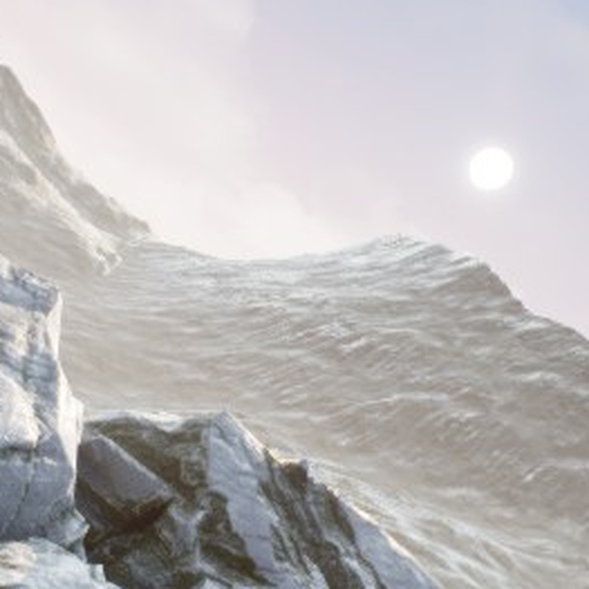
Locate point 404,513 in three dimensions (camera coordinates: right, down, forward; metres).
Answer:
(8.67, 18.38, 59.71)

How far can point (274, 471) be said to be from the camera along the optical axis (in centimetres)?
2062

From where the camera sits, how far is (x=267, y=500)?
19196 millimetres

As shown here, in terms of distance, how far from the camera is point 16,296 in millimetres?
18188

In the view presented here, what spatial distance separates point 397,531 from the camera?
46.5 m

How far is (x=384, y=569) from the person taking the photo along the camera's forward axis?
19236mm

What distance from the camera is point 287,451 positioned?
241 ft

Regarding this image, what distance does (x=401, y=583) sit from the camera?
63.2ft

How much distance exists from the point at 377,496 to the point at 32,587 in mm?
56078

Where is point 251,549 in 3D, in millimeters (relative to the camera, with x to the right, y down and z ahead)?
(-1115, 6336, 17212)

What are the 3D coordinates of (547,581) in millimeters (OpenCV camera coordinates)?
(21219, 24928, 63405)

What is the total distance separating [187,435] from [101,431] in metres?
4.06

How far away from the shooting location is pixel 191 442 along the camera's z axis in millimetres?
20271

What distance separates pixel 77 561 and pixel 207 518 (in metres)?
4.68

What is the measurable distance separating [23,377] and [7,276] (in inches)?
163

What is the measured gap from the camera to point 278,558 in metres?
17.5
